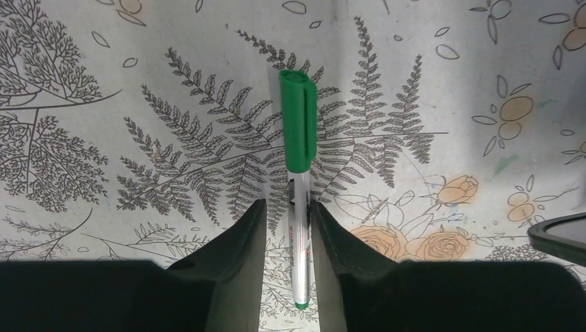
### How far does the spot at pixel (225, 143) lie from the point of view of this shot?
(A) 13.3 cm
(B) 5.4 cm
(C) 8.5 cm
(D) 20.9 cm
A

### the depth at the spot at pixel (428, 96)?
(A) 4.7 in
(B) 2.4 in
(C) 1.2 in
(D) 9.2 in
A

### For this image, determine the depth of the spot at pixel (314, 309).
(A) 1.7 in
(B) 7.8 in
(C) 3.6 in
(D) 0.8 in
B

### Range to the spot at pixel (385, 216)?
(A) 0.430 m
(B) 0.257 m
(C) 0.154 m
C

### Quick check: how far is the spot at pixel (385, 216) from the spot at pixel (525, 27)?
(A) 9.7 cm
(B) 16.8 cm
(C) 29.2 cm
A

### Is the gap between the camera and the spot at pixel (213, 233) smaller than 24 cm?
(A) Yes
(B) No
A

